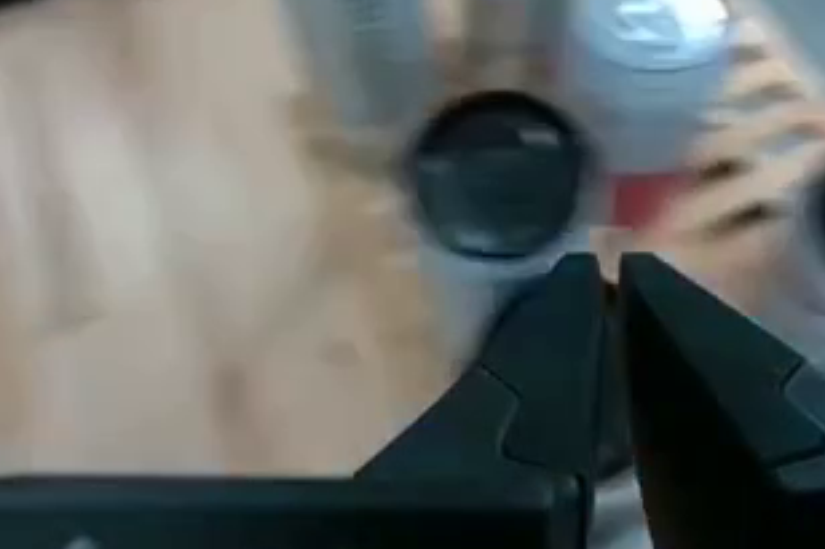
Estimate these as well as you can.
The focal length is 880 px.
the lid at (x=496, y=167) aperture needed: 1.9 inches
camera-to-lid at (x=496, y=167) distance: 9.6 inches
